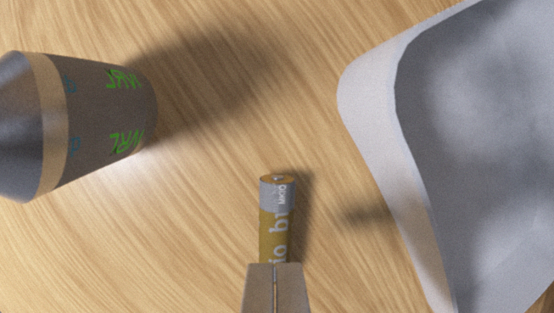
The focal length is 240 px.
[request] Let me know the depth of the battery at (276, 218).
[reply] The photo places the battery at (276, 218) at a depth of 5.2 inches.
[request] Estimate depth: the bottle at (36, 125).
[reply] The bottle at (36, 125) sits 2.0 inches from the camera.
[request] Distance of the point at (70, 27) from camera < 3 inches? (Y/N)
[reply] N.
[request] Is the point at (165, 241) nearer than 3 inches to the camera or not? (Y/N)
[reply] N.
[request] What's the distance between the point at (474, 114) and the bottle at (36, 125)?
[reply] Straight-line distance, the point at (474, 114) to the bottle at (36, 125): 9.4 inches.
